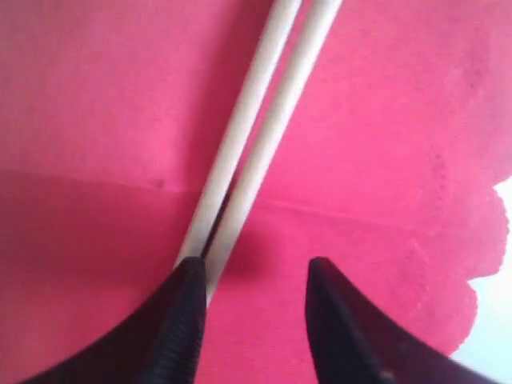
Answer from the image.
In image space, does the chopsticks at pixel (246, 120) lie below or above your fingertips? above
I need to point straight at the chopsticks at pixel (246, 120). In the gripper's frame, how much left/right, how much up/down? left: 0.4 centimeters / up: 4.8 centimeters
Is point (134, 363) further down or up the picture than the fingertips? down
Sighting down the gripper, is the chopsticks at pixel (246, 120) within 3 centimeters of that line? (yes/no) no
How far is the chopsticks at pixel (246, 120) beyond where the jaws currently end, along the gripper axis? 1.6 centimeters
